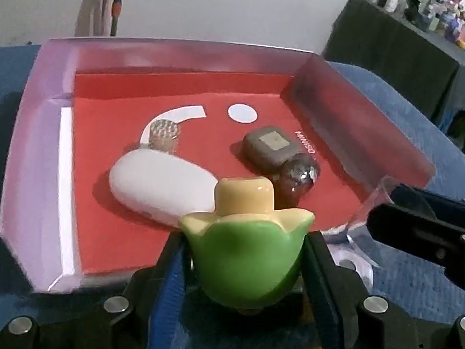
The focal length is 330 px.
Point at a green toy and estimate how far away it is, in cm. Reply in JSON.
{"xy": [245, 246], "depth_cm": 10.1}
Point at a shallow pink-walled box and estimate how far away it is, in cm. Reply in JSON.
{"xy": [36, 214], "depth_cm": 19.6}
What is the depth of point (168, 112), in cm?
33.4
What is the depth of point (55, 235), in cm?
19.4
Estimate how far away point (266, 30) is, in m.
1.40
